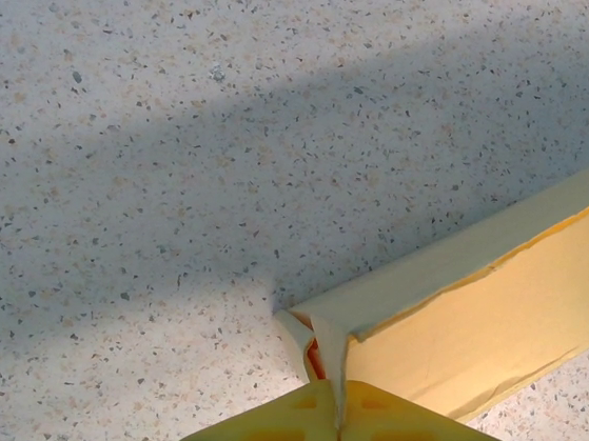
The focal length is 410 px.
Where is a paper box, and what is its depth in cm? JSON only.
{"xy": [463, 321], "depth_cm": 20.3}
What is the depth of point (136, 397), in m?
0.188
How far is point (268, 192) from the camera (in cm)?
20.6
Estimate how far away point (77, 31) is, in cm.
19.2
